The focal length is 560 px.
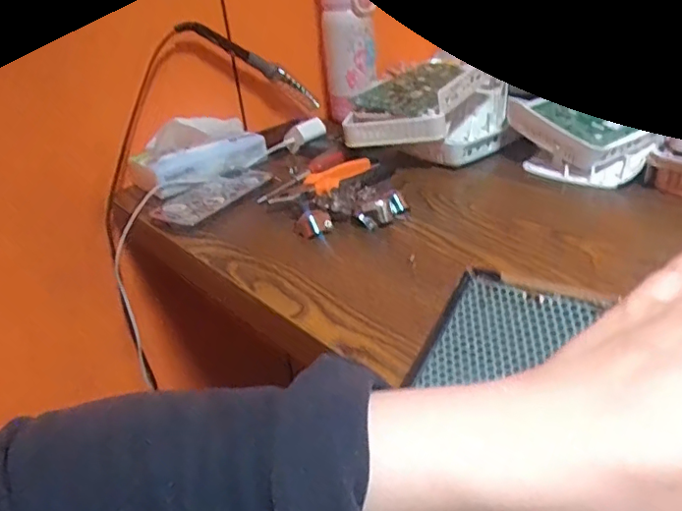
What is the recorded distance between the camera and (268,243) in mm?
503

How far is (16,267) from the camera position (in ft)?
1.994

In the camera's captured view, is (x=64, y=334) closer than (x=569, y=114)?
No

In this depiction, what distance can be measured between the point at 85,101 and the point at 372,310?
36.7cm

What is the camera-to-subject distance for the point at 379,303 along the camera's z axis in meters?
0.428

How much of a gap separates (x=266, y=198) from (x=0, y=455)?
1.266 feet

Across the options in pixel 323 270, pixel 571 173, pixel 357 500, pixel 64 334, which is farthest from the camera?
pixel 64 334

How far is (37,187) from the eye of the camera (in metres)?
0.514

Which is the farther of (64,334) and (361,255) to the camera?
(64,334)

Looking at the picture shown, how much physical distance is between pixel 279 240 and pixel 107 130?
27.7 centimetres

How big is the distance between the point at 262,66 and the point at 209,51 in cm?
6.1

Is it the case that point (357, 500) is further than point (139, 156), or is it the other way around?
point (139, 156)

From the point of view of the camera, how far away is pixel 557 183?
1.894 ft

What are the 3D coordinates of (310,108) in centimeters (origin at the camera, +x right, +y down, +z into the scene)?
(-4.0, -19.0, 72.8)

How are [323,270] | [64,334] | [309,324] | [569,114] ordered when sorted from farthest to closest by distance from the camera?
[64,334] → [569,114] → [323,270] → [309,324]

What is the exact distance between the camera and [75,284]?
76.7 centimetres

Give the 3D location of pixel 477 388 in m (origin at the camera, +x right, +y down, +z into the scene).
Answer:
(0.047, 0.046, 0.195)

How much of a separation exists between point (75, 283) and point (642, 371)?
2.435 feet

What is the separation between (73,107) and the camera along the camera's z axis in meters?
0.535

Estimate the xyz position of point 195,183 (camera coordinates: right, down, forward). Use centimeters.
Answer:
(-15.0, -7.4, 57.9)

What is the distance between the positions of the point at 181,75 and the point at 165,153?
0.086 metres

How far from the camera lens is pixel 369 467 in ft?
0.575

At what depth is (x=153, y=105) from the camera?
22.10 inches
